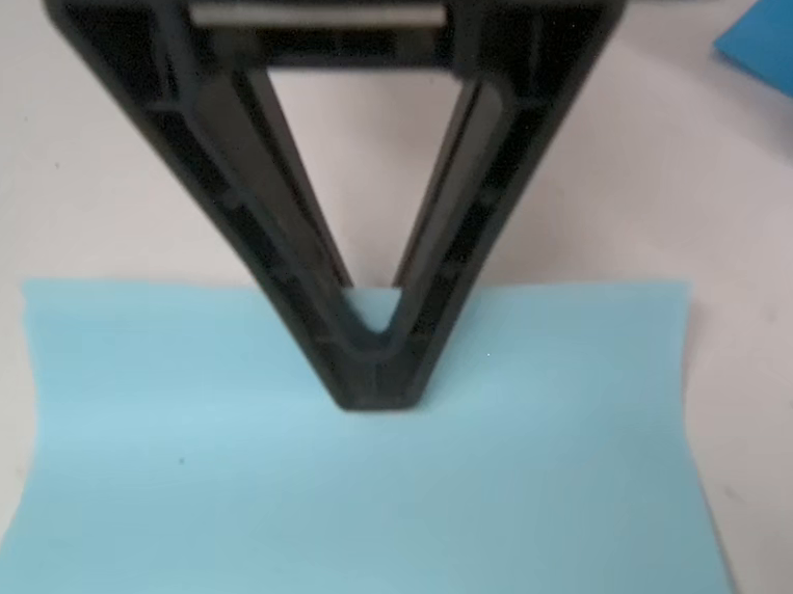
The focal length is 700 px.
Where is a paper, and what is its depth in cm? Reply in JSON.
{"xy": [222, 509], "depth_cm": 12.2}
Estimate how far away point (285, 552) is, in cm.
11.9
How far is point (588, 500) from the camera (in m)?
0.126
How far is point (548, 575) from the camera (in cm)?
11.8
